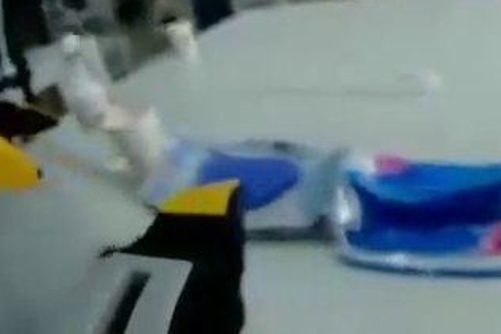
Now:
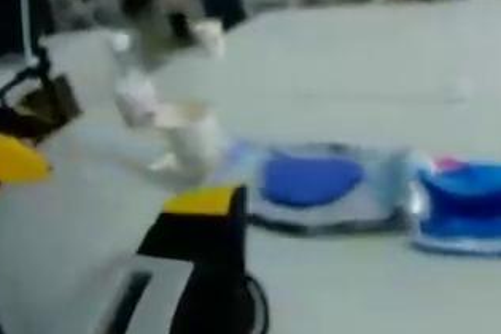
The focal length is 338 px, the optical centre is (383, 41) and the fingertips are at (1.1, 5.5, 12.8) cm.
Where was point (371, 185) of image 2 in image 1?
[304, 188]
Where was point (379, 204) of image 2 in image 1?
[306, 210]
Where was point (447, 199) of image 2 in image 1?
[380, 206]
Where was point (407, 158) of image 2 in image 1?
[346, 158]
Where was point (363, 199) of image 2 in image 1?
[293, 204]
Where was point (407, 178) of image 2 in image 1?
[337, 183]
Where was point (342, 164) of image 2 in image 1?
[282, 164]
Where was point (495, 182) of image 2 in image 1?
[444, 185]
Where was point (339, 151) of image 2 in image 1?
[284, 150]
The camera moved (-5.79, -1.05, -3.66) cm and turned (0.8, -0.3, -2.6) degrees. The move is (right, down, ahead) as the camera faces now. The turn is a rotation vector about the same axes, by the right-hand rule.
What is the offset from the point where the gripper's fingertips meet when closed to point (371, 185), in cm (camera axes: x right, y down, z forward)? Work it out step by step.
In image 1: (304, 188)
Lens distortion: too large to triangulate
Depth by eye ~ 30.1 cm
Right of the camera ~ -1.1 cm
Down from the camera ~ 13.7 cm
From the fingertips = (right, down, depth) - fingertips = (-1.1, 13.7, 30.1) - (1.1, 5.5, 12.8) = (-2.2, 8.2, 17.3) cm
Between the fingers? no
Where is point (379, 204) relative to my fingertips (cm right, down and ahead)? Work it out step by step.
In image 1: (306, 210)
Lens distortion: too large to triangulate
Depth by eye ~ 26.9 cm
Right of the camera ~ -0.4 cm
Down from the camera ~ 14.1 cm
From the fingertips = (right, down, depth) - fingertips = (-0.4, 14.1, 26.9) - (1.1, 5.5, 12.8) = (-1.5, 8.6, 14.1) cm
Between the fingers? no
